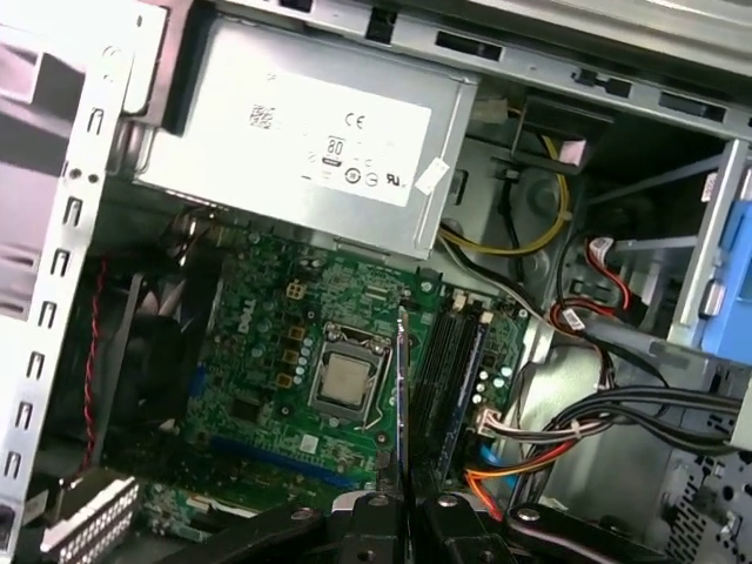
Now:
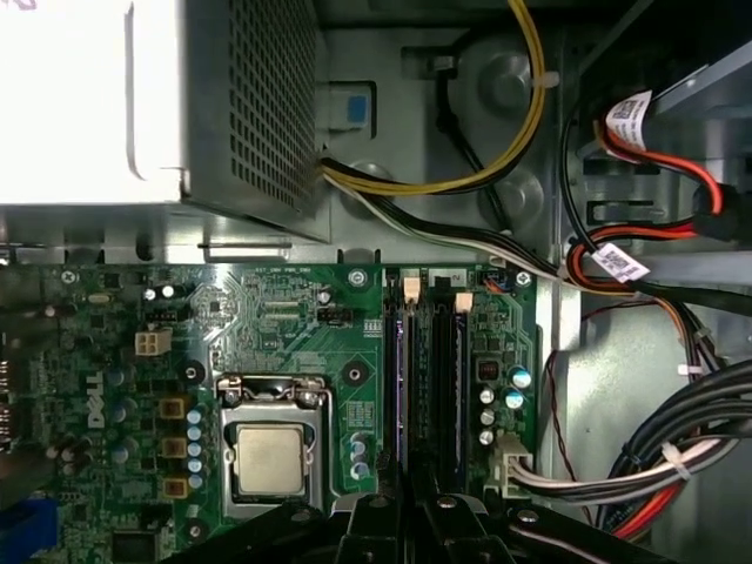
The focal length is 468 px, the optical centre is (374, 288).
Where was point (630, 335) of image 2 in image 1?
[575, 364]
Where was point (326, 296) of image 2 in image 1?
[408, 292]
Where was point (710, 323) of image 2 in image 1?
[616, 365]
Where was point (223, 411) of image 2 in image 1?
[325, 343]
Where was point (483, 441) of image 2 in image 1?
[474, 400]
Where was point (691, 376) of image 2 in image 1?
[598, 389]
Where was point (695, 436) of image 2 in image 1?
[590, 419]
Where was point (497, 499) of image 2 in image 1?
[473, 436]
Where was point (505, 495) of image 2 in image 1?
[479, 432]
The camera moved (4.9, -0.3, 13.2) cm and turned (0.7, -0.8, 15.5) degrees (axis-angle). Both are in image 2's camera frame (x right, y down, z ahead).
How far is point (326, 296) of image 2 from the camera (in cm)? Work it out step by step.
In image 1: (408, 292)
Lens distortion: small
Without the rotation = (408, 292) rotated by (-0.7, 0.8, -15.5) degrees = (415, 288)
Disparity in x = 415 − 326 = 89 px
Pixels from centre = 415 − 374 = 41 px
Depth = (focal length × move right − pixels from centre × move ahead) / disparity = (468 × 4.9 − 41 × 13.2) / 89 = (2293.2 − 541.2) / 89 = 1752 / 89 = 19.7 cm
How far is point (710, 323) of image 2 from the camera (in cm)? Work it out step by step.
In image 1: (616, 365)
Lens distortion: small
Without the rotation = (616, 365) rotated by (-0.7, 0.8, -15.5) degrees = (637, 302)
Disparity in x = 637 − 710 = -73 px
Pixels from centre = 637 − 374 = 263 px
Depth = (focal length × move right − pixels from centre × move ahead) / disparity = (468 × 4.9 − 263 × 13.2) / (-73) = (2293.2 − 3471.6) / (-73) = -1178.4 / (-73) = 16.1 cm
